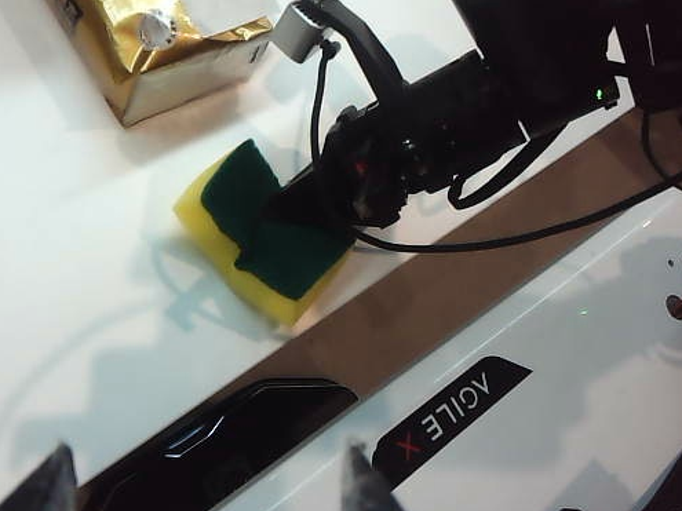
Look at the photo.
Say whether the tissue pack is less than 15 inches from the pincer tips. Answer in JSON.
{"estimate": true}
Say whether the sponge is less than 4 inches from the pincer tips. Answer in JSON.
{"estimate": false}
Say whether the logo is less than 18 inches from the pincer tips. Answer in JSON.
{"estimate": true}
